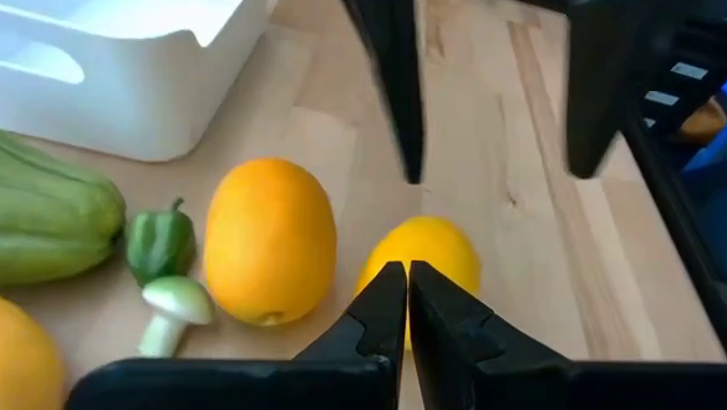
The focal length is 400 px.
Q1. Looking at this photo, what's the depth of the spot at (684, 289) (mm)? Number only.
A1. 247

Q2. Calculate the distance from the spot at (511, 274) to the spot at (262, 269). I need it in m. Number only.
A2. 0.146

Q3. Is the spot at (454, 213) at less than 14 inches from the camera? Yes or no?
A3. yes

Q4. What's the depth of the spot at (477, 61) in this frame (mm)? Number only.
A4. 378

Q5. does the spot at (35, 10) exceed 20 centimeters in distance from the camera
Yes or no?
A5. yes

